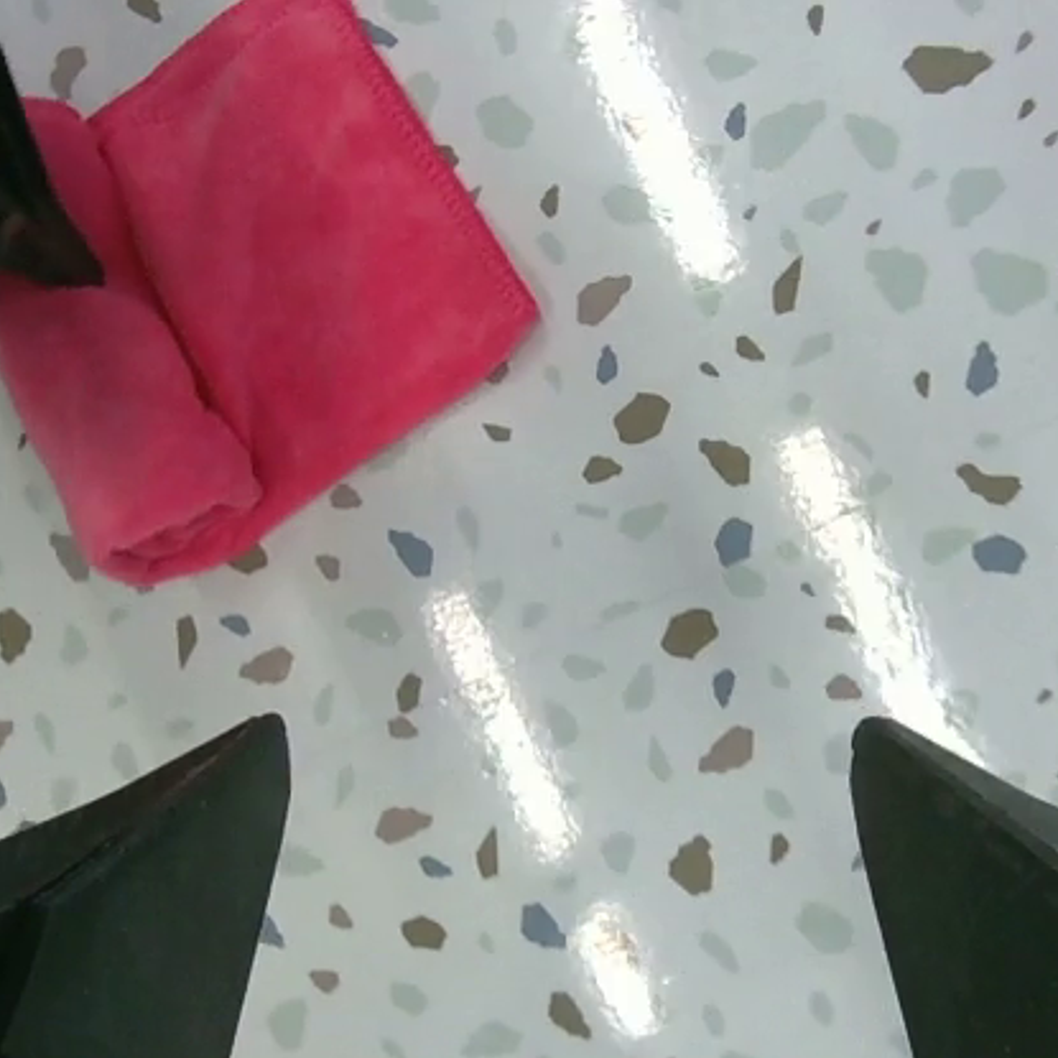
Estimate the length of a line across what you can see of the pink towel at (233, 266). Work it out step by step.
Actual size ≈ 15.3 cm
Opposite edges: (17, 400), (431, 144)
Size in pixels = sqrt((431 - 17)^2 + (400 - 144)^2) = 487 px
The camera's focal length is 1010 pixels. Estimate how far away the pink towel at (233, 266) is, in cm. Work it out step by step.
Distance = focal length * actual size / size in pixels = 1010 * 15.3 / 487 = 31.7 cm
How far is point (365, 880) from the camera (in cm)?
35.2
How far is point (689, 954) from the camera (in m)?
0.336
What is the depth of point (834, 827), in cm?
32.5
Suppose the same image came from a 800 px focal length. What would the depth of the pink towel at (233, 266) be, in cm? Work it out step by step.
Distance = focal length * actual size / size in pixels = 800 * 15.3 / 487 = 25.1 cm
